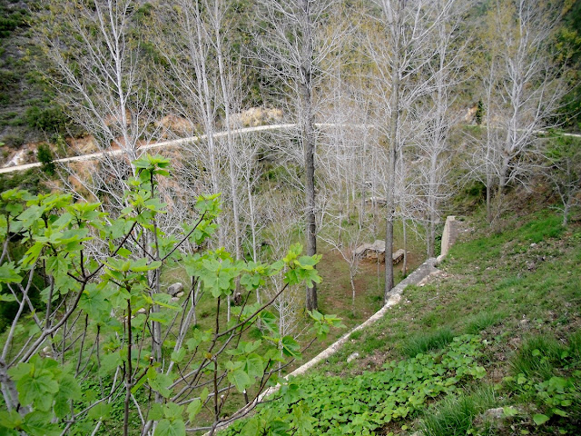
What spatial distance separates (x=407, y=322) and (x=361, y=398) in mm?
3101

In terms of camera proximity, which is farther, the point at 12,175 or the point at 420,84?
the point at 12,175

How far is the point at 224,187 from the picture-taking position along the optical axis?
34.7 ft

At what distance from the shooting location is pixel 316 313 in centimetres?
186

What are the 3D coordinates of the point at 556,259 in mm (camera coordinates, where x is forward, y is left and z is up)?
(7289, -6020, -936)

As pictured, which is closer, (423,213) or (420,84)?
(420,84)

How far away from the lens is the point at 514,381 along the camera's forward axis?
9.06 feet

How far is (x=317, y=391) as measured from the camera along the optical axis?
4305mm

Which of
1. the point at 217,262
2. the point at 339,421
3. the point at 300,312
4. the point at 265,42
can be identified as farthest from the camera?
the point at 300,312

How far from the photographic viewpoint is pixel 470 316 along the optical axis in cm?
538

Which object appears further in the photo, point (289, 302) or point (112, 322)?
point (289, 302)

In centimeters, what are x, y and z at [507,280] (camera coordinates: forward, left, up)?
(688, -465, -133)

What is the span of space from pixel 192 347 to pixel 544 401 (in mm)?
2499

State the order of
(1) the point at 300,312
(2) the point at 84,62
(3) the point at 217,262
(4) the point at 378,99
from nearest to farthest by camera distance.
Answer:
(3) the point at 217,262 < (2) the point at 84,62 < (1) the point at 300,312 < (4) the point at 378,99

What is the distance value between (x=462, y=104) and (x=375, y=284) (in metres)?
11.4

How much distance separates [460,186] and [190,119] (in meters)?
13.3

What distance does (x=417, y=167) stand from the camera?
1383 centimetres

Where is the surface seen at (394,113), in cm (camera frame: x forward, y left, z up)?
(866, -280, 283)

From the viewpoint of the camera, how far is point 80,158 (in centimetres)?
1214

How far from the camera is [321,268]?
1394cm

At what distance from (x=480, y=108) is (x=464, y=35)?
687 centimetres

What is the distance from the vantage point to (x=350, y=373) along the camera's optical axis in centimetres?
519

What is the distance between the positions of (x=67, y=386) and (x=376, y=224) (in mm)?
13651
